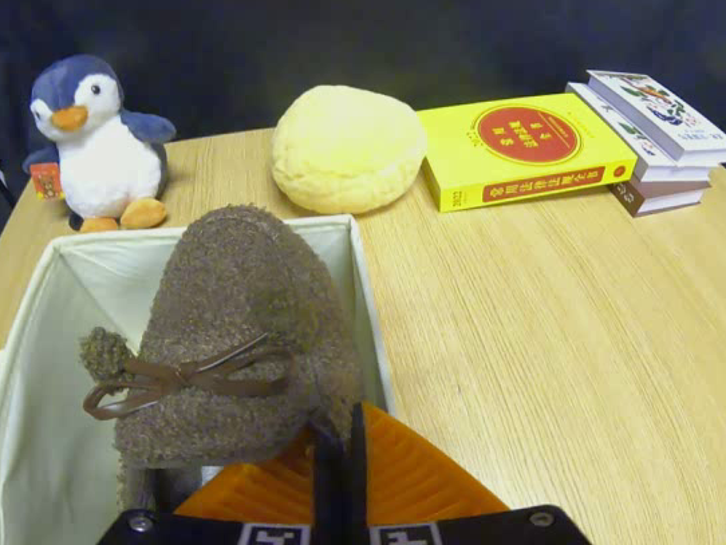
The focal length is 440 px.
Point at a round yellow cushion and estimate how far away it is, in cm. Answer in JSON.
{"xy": [348, 147], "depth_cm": 41.7}
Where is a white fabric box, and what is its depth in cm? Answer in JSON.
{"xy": [35, 401], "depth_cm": 17.9}
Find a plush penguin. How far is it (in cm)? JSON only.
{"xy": [97, 147], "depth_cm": 40.8}
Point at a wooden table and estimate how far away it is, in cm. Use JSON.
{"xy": [545, 334], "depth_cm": 36.8}
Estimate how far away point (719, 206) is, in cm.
49.9
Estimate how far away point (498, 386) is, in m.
0.329
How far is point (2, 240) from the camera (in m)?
0.470
